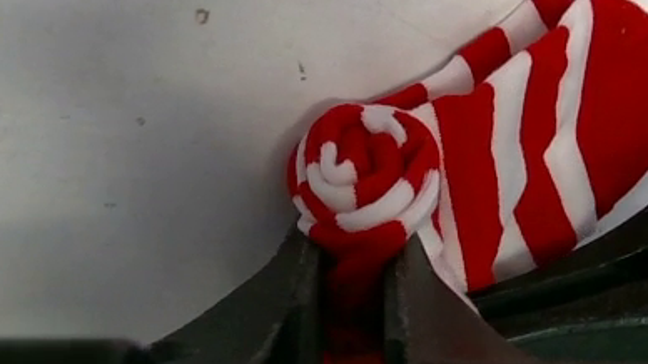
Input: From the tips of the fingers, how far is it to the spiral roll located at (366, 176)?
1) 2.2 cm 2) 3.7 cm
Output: 1)
